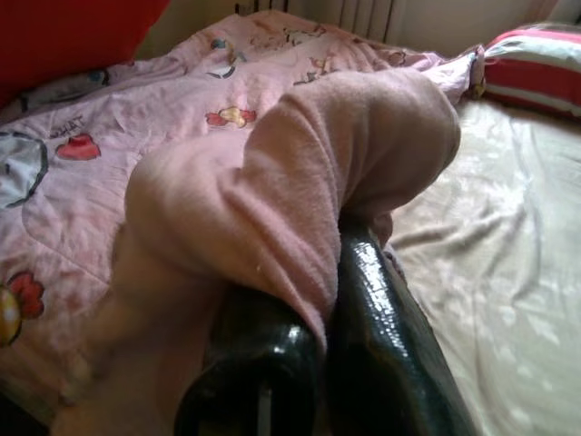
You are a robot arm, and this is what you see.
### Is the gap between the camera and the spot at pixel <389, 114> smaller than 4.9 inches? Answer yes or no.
yes

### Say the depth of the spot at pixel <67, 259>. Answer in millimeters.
425 millimeters

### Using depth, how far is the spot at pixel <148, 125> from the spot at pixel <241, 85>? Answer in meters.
0.271 meters

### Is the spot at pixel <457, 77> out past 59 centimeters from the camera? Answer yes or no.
yes

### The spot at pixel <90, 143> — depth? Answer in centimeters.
60.5 centimeters

